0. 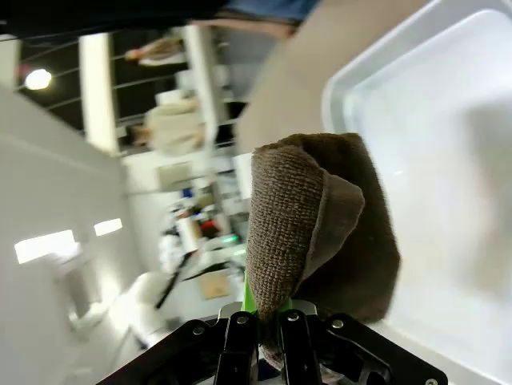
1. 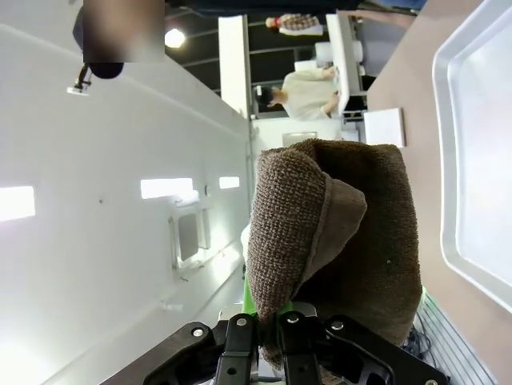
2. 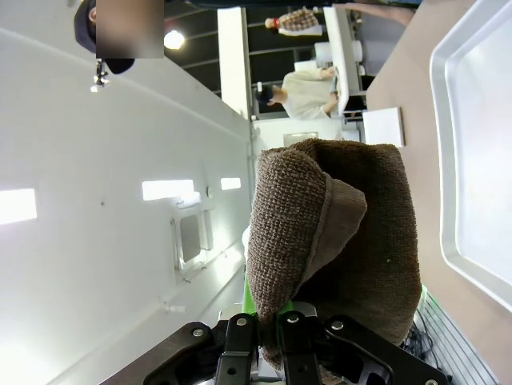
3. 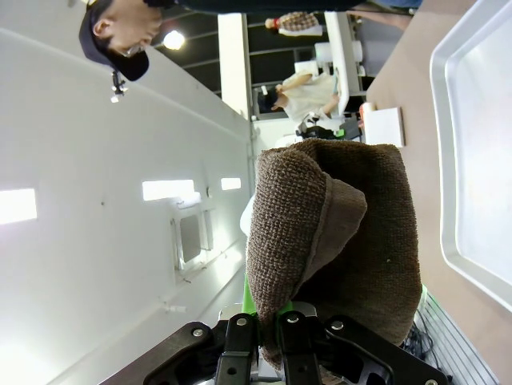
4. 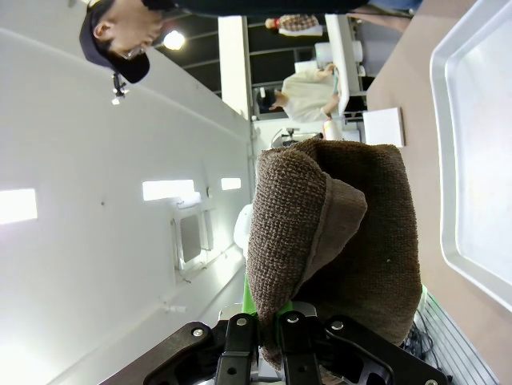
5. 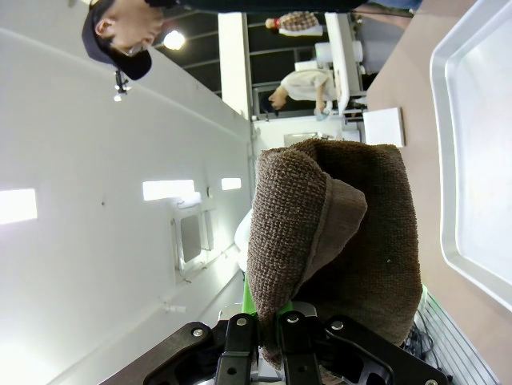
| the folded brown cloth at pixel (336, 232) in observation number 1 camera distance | 0.11 m |
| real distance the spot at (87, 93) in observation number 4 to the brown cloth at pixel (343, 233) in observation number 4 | 2.39 m |
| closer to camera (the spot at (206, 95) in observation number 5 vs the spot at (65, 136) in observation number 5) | the spot at (65, 136) in observation number 5 |
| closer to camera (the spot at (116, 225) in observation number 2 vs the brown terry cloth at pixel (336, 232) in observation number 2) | the brown terry cloth at pixel (336, 232) in observation number 2 |
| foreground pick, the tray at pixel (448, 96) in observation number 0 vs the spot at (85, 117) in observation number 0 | the tray at pixel (448, 96) in observation number 0 |
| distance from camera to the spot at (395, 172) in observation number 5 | 0.13 m |
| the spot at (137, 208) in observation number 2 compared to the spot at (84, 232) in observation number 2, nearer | the spot at (84, 232) in observation number 2 |
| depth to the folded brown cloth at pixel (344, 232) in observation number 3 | 0.11 m |
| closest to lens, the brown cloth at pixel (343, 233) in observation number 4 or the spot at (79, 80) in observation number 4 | the brown cloth at pixel (343, 233) in observation number 4 |
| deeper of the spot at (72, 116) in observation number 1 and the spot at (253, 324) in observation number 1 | the spot at (72, 116) in observation number 1 |
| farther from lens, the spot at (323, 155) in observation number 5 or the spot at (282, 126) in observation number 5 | the spot at (282, 126) in observation number 5 |
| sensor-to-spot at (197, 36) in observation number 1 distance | 5.59 m |
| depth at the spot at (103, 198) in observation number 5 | 2.06 m |
